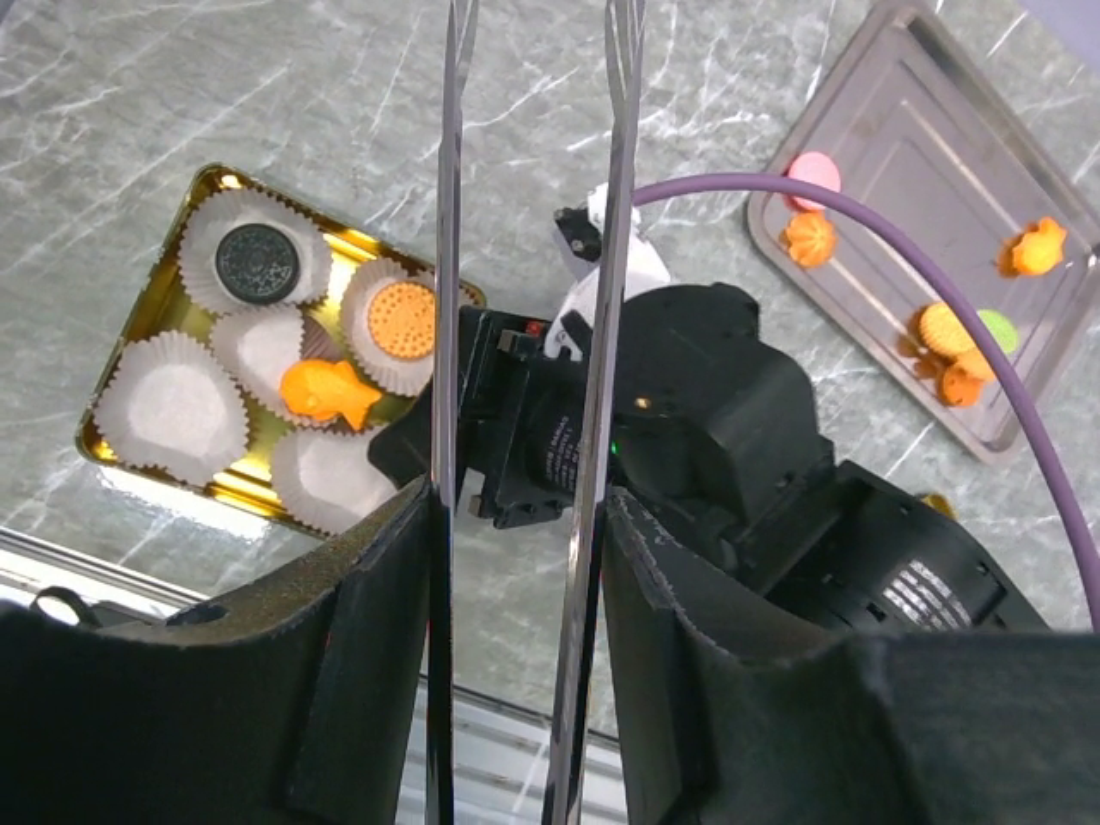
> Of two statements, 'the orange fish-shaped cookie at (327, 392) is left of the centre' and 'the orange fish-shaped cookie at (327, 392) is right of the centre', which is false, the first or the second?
the second
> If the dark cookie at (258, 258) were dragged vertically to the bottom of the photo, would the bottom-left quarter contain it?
yes
